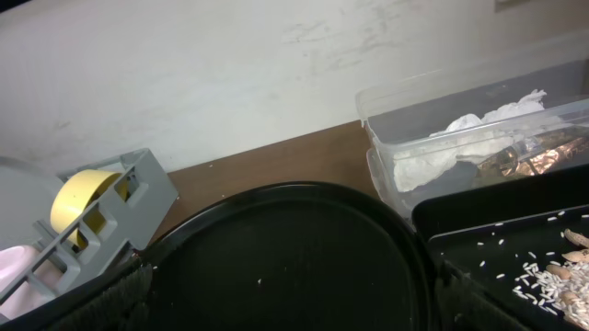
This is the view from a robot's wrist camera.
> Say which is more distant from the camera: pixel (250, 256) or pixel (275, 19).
pixel (275, 19)
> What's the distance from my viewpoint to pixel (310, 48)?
548 mm
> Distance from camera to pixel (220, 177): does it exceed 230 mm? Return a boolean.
true
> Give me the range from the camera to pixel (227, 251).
378 mm
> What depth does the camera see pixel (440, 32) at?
531 mm
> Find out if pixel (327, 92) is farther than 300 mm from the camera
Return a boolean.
true
